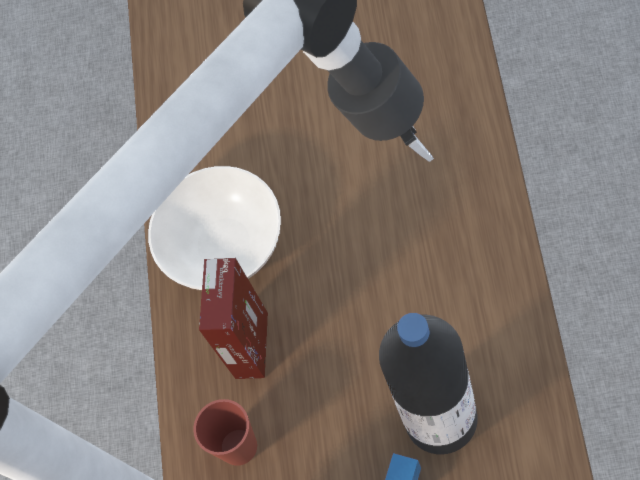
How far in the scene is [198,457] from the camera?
153.4cm

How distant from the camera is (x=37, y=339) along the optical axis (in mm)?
829

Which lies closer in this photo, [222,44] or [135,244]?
[222,44]

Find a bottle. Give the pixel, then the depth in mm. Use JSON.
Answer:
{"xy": [429, 382], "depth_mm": 1265}

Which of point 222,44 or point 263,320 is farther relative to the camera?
point 263,320

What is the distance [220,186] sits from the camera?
65.31 inches

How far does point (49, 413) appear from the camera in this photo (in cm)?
258.4

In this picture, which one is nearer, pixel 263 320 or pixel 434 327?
pixel 434 327

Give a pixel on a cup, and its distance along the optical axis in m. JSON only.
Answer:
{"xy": [225, 432], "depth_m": 1.529}

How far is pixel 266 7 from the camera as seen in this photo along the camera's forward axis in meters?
0.997

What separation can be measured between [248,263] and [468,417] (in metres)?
0.377

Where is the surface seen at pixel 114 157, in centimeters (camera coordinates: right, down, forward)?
(-14.8, -5.9, 89.8)

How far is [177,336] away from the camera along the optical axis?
1608mm

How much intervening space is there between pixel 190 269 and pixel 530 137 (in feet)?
4.012

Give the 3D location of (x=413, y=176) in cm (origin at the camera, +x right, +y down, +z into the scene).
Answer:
(12.3, -8.4, 164.4)

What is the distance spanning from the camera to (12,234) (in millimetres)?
2783

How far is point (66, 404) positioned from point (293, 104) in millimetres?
1123

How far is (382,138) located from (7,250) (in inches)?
69.27

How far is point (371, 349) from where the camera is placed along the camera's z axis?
5.095 ft
